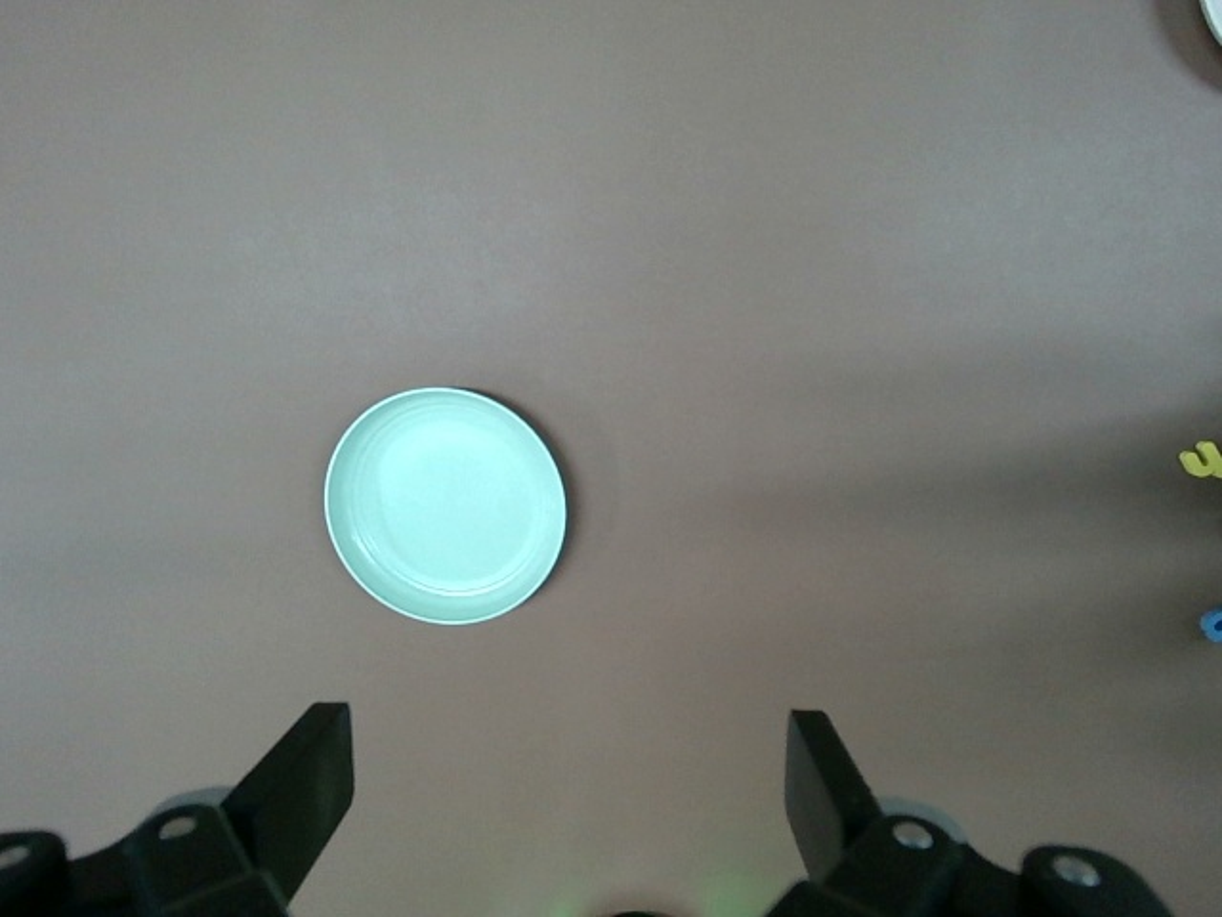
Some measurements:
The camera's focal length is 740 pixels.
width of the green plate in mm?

198 millimetres

